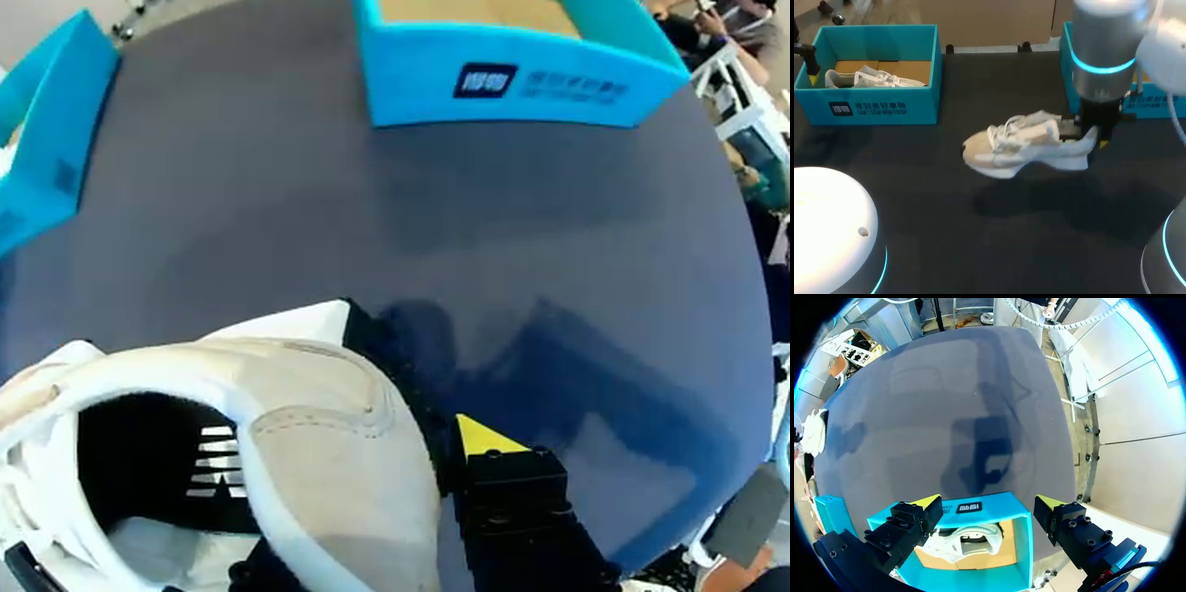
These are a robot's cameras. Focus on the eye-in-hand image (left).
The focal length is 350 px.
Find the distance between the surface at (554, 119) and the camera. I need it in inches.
Around 13.6 in.
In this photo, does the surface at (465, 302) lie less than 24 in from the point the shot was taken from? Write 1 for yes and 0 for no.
1
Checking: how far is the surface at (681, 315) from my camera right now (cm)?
Around 33.3 cm.
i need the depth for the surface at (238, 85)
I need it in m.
Around 0.332 m.
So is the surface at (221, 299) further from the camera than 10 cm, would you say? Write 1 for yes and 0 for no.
1
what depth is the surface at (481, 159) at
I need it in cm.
Around 33.7 cm.
